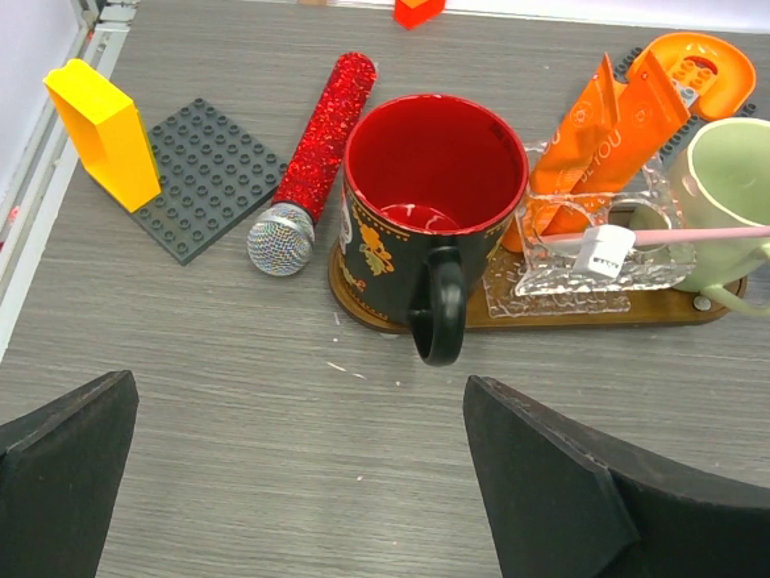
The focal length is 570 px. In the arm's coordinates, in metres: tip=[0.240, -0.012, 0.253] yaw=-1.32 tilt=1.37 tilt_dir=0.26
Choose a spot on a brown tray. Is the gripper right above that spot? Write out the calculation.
Brown tray: pixel (662, 306)
Where the gripper would land: (304, 528)
Offset right in the image ~ 0.255 m
Offset up in the image ~ 0.144 m
Image right, in the arm's axes = (cos(yaw), sin(yaw)) = (cos(-1.32), sin(-1.32)) = (0.248, -0.969)
Image up, in the arm's axes = (-sin(yaw), cos(yaw)) = (0.969, 0.248)
Move = offset right * image right + offset up * image up = 0.255 * (0.248, -0.969) + 0.144 * (0.969, 0.248) = (0.203, -0.211) m
Goal = tip + move = (0.240, -0.012) + (0.203, -0.211) = (0.443, -0.223) m
Length of the move = sqrt(0.203**2 + (-0.211)**2) = 0.293 m
Lined up (within 0.02 m)? 0.293 >= 0.02, so no
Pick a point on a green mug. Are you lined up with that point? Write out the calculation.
Green mug: pixel (752, 174)
Where the gripper would land: (304, 528)
Offset right in the image ~ 0.303 m
Offset up in the image ~ 0.212 m
Image right, in the arm's axes = (cos(yaw), sin(yaw)) = (cos(-1.32), sin(-1.32)) = (0.248, -0.969)
Image up, in the arm's axes = (-sin(yaw), cos(yaw)) = (0.969, 0.248)
Move = offset right * image right + offset up * image up = 0.303 * (0.248, -0.969) + 0.212 * (0.969, 0.248) = (0.281, -0.241) m
Goal = tip + move = (0.240, -0.012) + (0.281, -0.241) = (0.521, -0.253) m
Length of the move = sqrt(0.281**2 + (-0.241)**2) = 0.370 m
Lined up (within 0.02 m)? 0.370 >= 0.02, so no
